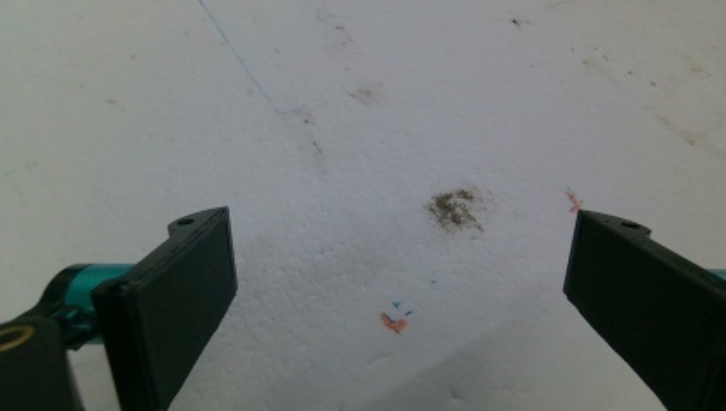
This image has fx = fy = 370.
Q: Is the gap between the camera and the spot at 170,60 smaller than 40 centimetres?
[1] Yes
[2] No
A: [1] Yes
Q: what is distance of the spot at 435,81 to the camera
[1] 6.5 centimetres
[2] 33.7 centimetres
[3] 19.5 centimetres
[4] 11.3 centimetres
A: [3] 19.5 centimetres
Q: Compare the depth of the spot at 617,64 and the spot at 326,137. Which is farther?
[1] the spot at 326,137
[2] the spot at 617,64
A: [2] the spot at 617,64
Q: Q: distance between the spot at 50,175 and the spot at 326,137?
[1] 6.8 centimetres
[2] 16.9 centimetres
[3] 10.7 centimetres
A: [3] 10.7 centimetres
